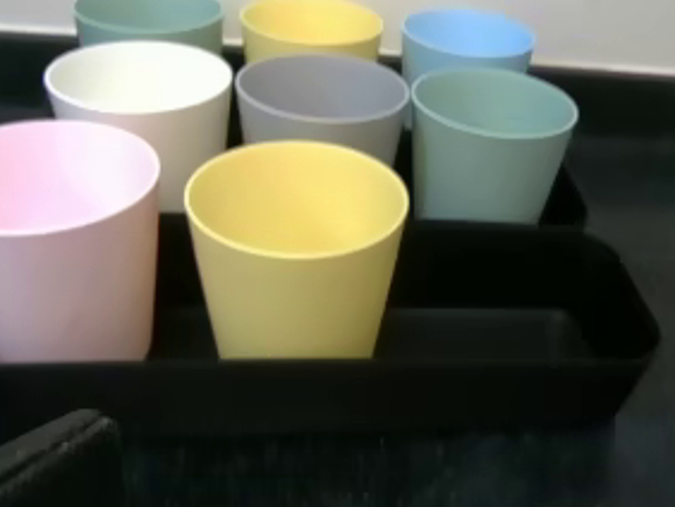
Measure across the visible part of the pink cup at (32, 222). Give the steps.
Actual span ≈ 8.4 cm
Endpoints: (32, 120), (32, 362)
Span in the image = 362 - 120 = 242 px
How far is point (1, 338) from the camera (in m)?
0.250
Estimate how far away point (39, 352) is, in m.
0.255
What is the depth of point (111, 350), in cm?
27.1
